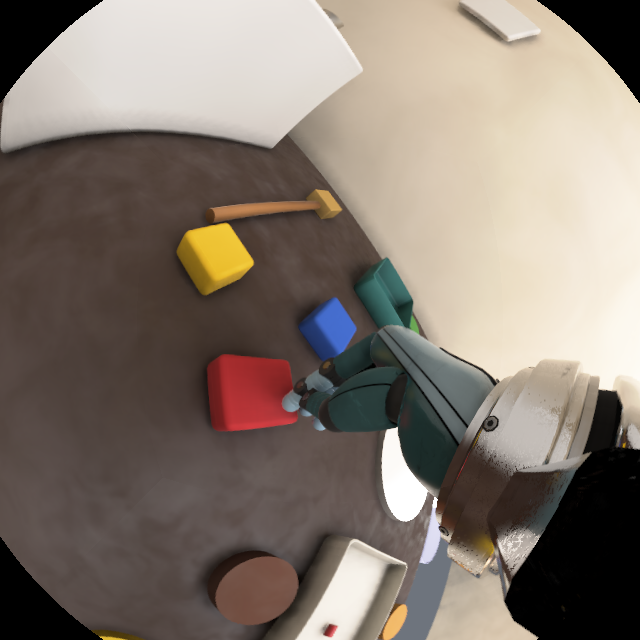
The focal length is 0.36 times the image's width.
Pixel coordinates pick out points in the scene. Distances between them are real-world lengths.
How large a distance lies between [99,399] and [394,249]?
0.669m

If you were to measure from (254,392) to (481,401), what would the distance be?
0.130 metres

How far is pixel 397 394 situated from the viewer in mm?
73

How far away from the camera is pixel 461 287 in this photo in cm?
57.1

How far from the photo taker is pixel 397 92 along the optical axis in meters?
0.387

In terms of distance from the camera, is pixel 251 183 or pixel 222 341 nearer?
pixel 222 341

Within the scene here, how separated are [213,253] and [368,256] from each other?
1.398 feet

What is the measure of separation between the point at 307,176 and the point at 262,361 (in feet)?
1.579

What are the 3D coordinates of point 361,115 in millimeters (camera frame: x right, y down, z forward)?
(115, -565, 461)

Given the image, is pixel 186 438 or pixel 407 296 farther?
pixel 407 296

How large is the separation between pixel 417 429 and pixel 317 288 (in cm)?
26.0

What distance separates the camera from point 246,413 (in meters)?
0.132

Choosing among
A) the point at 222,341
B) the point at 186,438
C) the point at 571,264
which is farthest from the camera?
the point at 571,264

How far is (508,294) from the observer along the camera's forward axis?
1.675ft

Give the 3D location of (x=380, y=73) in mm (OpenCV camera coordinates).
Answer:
(168, -686, 368)

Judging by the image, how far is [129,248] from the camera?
0.133 meters

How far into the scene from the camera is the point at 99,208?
0.376ft

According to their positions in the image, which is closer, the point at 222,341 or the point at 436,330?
the point at 222,341

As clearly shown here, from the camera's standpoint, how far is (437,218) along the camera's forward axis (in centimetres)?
52.1

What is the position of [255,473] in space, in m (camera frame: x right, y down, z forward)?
(-0.048, 0.115, 0.143)

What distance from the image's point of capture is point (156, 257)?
0.495ft

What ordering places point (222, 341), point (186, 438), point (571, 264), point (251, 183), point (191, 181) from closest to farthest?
point (186, 438) < point (222, 341) < point (191, 181) < point (251, 183) < point (571, 264)

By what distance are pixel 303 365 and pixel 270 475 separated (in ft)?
0.367
